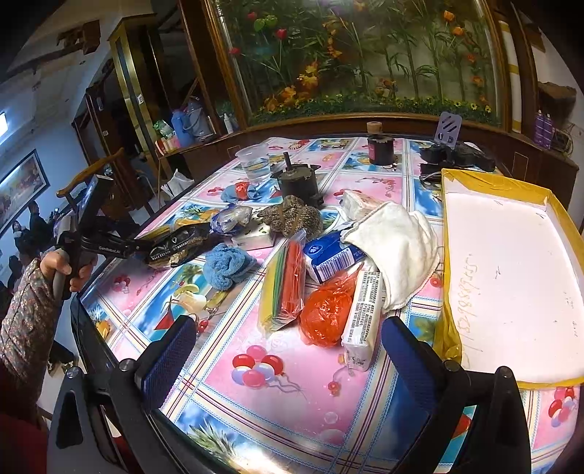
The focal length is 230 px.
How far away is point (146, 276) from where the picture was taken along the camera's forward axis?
0.313 m

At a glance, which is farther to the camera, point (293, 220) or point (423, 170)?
point (423, 170)

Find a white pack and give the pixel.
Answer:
(363, 317)

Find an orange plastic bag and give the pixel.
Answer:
(325, 314)

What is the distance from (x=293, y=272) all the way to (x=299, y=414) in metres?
0.120

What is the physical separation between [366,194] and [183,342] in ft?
1.112

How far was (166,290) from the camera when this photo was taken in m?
0.275

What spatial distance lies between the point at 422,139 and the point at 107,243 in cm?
81.3

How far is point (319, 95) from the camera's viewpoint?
1.176m

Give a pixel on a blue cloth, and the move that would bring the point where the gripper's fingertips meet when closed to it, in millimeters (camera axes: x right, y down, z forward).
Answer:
(228, 266), offset (-66, -20, 111)

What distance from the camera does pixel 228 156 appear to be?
1597mm

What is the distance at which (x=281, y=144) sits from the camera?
0.694 metres

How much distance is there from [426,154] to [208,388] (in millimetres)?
566

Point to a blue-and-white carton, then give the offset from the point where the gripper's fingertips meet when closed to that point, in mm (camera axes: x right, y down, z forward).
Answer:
(329, 255), offset (35, -33, 69)

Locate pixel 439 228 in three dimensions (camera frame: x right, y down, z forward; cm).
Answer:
(20.0, -3.1, 24.7)

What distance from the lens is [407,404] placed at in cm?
11.8

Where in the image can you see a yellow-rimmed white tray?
(511, 277)

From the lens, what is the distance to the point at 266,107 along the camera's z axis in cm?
136.7

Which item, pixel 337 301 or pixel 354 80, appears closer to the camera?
pixel 337 301

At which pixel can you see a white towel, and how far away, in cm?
[398,248], 17.7 cm

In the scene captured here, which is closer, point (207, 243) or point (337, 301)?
point (337, 301)

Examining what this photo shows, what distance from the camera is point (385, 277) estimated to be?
0.163 m

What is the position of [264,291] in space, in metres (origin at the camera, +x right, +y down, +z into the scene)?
(-0.023, 0.038, 0.211)
